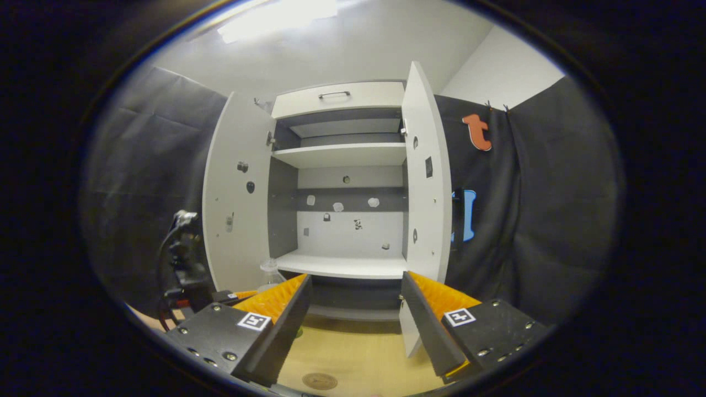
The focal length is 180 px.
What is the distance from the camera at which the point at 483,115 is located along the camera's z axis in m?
0.809

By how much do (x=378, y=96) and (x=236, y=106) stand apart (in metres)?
0.471

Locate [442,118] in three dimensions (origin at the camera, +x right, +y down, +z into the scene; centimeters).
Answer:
(52.2, -56.8, 84.3)

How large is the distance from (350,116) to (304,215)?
55.3cm

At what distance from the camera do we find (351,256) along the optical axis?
2.534 feet

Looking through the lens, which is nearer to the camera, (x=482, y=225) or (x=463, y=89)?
(x=482, y=225)

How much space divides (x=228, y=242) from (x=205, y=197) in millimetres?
153

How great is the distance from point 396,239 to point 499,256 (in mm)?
777

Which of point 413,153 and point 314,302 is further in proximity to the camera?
point 314,302

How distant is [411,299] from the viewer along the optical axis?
112 mm

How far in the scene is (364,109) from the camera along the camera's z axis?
1.791 ft

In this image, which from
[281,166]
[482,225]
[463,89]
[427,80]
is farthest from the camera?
[463,89]

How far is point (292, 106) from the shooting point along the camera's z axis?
0.557 m

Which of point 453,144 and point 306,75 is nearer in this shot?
point 453,144

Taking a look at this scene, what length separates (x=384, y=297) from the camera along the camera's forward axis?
2.386 feet

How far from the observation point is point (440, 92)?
1870mm

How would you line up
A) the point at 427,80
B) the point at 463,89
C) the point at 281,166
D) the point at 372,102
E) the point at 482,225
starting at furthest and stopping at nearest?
the point at 463,89 > the point at 482,225 > the point at 281,166 > the point at 372,102 > the point at 427,80

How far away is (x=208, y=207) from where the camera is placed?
0.296 m

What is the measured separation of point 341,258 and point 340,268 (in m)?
0.136

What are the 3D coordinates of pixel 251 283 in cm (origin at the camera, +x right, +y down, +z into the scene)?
(-32.5, 29.1, 43.7)

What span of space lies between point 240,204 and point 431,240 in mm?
478

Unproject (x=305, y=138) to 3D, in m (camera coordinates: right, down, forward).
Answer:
(-0.248, -0.375, 0.834)

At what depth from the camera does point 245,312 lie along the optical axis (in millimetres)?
64
